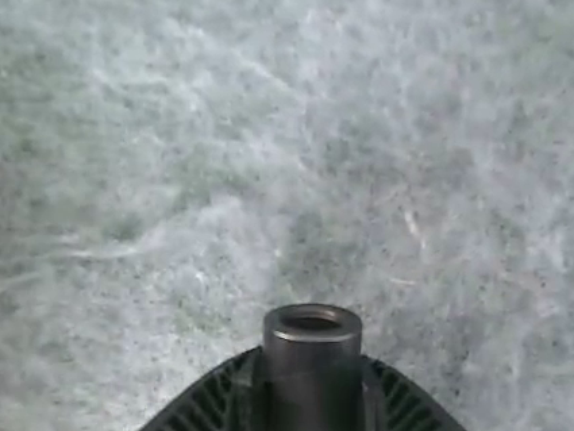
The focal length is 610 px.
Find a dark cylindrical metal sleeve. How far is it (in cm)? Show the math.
Location: (314, 361)
Edges: (269, 404), (357, 405)
Apparent size = √((357 - 269)² + (405 - 404)²) = 88 px
Real size ≈ 1.6 cm
Distance from the camera = focal length × real size / apparent size = 610 × 1.6 / 88 = 11.1 cm
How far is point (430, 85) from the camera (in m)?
0.123
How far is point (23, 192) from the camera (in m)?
0.130
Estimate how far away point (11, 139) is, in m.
0.128
